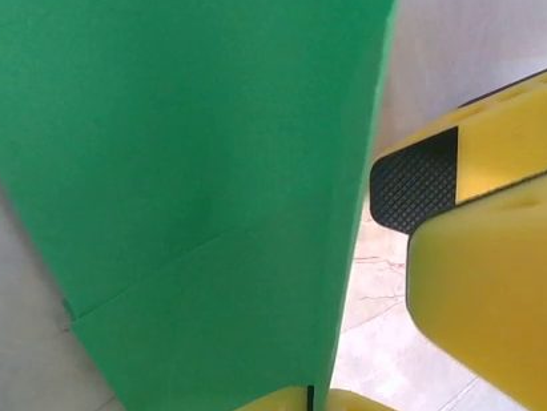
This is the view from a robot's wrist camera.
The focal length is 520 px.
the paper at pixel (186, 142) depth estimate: 10 cm.
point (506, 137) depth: 12 cm.
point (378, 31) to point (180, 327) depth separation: 2 cm.
